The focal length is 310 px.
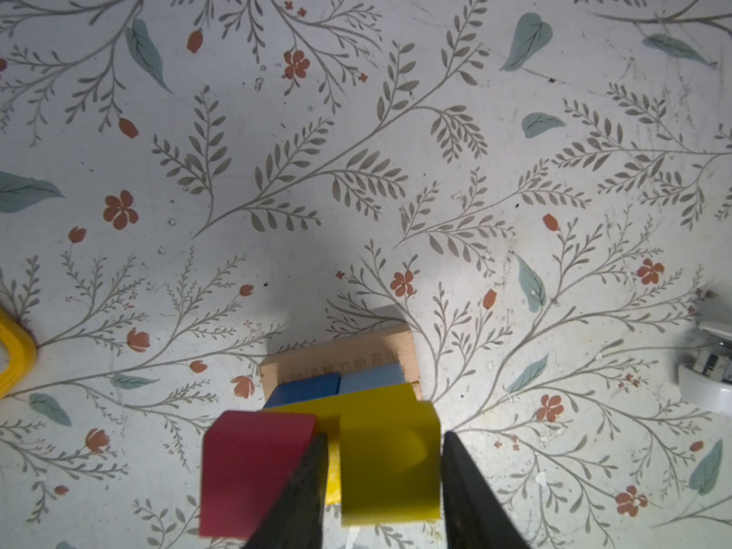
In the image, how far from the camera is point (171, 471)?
16.8 cm

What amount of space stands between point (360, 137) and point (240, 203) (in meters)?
0.07

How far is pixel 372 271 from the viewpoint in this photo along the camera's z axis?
0.529 ft

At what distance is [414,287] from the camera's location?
0.16 m

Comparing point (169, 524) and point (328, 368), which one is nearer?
point (328, 368)

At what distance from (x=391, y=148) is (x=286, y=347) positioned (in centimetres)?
11.0

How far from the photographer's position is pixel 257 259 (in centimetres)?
16.0

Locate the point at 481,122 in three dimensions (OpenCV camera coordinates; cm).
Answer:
(6.0, -7.4, 15.6)

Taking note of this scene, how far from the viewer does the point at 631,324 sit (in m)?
0.16

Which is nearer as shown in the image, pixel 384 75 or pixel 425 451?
pixel 425 451

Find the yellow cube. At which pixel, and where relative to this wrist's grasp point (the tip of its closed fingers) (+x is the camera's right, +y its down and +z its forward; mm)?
[389, 470], offset (2, 3, -4)

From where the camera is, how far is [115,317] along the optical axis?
0.531 feet

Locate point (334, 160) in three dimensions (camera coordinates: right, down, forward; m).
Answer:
(-0.015, -0.054, 0.157)

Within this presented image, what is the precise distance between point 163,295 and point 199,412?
5.9cm

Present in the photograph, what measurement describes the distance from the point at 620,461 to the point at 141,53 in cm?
32.3

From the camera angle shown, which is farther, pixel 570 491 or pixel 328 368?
pixel 570 491

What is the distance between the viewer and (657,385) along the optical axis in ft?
0.55

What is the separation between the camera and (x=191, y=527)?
17.0 cm
